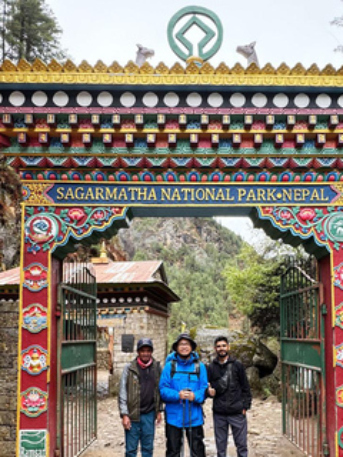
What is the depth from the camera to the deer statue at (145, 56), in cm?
582.4
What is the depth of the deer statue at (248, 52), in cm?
589.1
